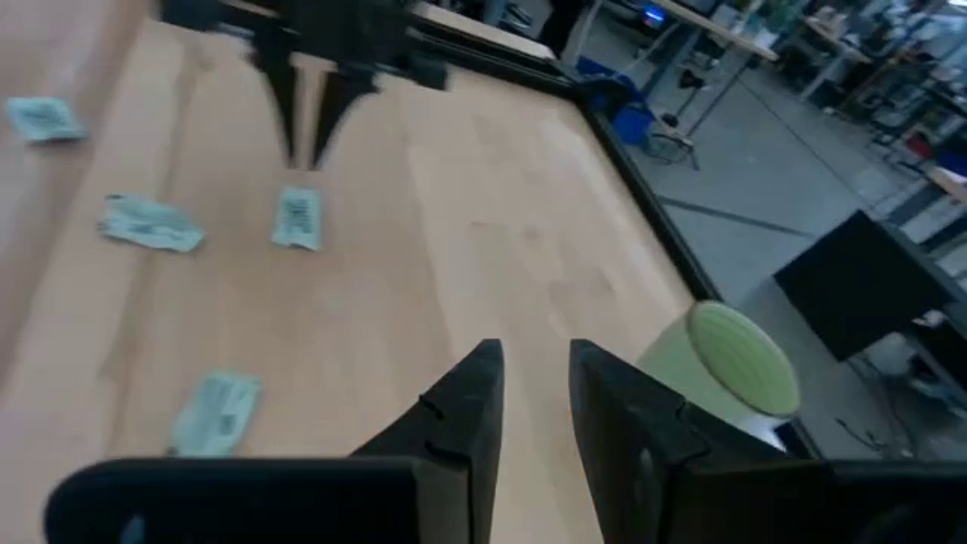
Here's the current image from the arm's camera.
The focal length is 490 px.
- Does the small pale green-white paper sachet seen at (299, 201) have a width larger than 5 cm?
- no
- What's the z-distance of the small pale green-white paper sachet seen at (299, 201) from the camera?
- 38 cm
